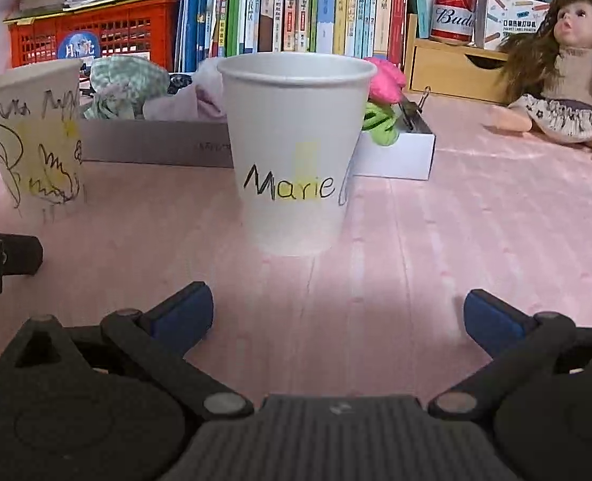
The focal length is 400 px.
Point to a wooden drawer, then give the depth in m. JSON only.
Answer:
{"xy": [453, 70], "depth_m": 0.529}

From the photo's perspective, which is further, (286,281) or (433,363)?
(286,281)

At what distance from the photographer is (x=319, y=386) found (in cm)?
13.3

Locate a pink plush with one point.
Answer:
(384, 81)

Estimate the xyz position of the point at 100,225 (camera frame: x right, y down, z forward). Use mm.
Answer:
(-116, -6, 215)

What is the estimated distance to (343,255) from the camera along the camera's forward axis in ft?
0.652

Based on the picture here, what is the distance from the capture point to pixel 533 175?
0.295m

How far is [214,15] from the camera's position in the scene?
54.1 cm

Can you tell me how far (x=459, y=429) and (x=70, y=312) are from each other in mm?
162

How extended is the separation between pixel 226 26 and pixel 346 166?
19.83 inches

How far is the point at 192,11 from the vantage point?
0.537m

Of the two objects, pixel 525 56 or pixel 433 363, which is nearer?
pixel 433 363

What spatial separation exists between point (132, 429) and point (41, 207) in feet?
0.686

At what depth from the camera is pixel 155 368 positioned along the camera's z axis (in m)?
0.071

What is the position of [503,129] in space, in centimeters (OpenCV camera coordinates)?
(23.3, -12.3, 39.2)

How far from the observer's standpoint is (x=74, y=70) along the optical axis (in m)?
0.188

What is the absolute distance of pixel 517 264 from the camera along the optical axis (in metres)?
0.192

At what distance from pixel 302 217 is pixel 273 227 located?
0.015 meters

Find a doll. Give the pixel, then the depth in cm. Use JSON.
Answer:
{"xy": [578, 83], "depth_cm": 36.1}

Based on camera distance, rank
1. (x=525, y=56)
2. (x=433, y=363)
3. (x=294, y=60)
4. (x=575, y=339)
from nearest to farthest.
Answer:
(x=575, y=339) < (x=433, y=363) < (x=294, y=60) < (x=525, y=56)
